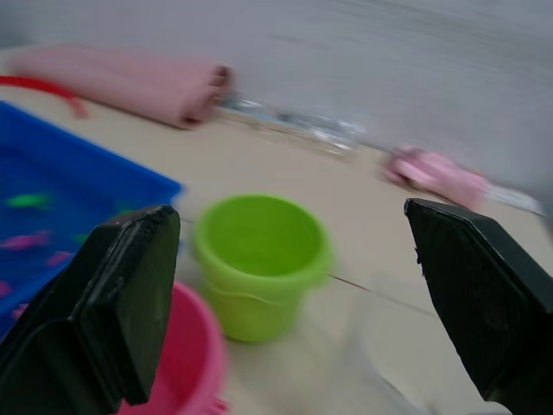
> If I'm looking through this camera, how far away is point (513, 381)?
Roughly 2.4 in from the viewpoint.
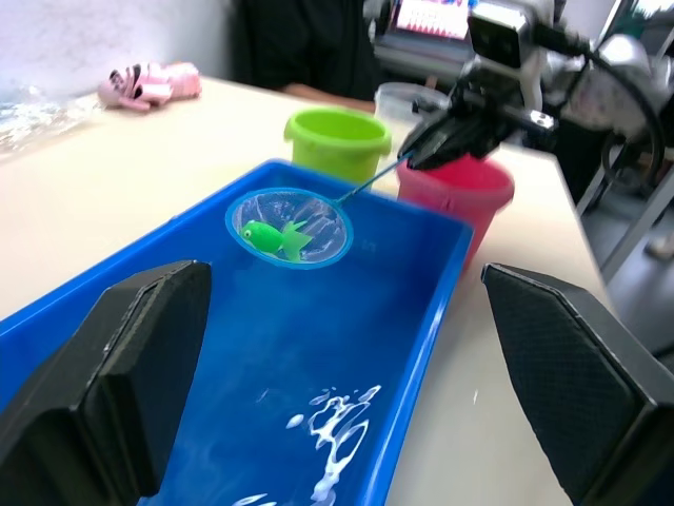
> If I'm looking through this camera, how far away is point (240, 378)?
Roughly 10.5 in from the viewpoint.
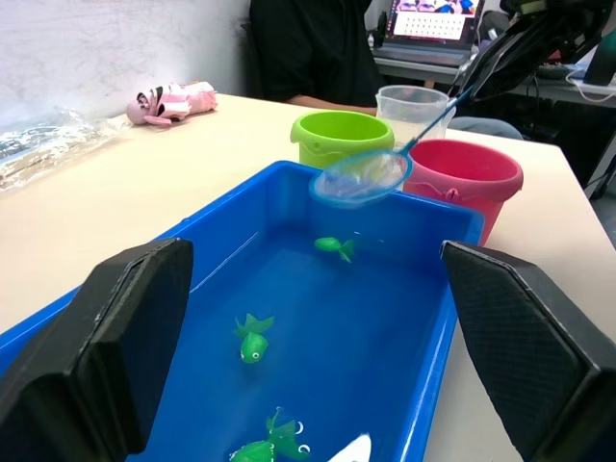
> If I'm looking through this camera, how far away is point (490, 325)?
Roughly 3.1 in from the viewpoint.
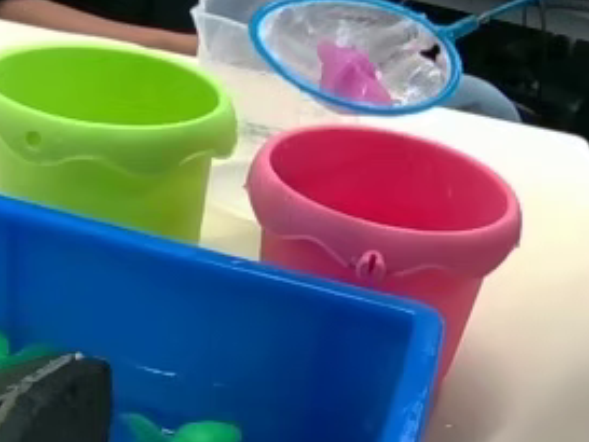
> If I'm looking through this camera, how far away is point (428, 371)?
Roughly 9.9 in from the viewpoint.
